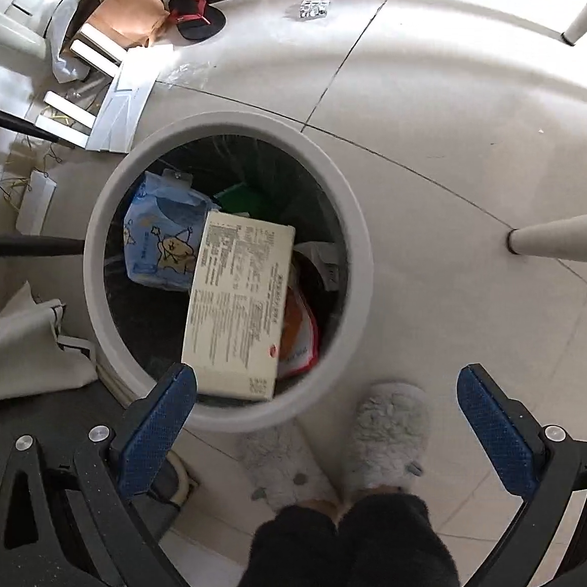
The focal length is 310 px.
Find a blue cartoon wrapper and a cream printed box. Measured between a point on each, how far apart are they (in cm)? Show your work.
Blue cartoon wrapper: at (161, 242), depth ≈ 23.0 cm
Cream printed box: at (240, 305), depth ≈ 21.2 cm
Gap across the image ≈ 8.8 cm
Depth gap = 23.0 - 21.2 = 1.8 cm
Distance = √(gap across the image² + depth gap²) = √(8.8² + 1.8²) = 9.0 cm
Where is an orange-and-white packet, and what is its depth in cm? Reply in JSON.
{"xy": [301, 333], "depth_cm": 23.4}
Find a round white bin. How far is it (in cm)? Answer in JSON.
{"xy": [354, 236], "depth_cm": 19.5}
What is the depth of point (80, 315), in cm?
50.3
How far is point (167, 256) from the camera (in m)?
0.237
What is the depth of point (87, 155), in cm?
49.3
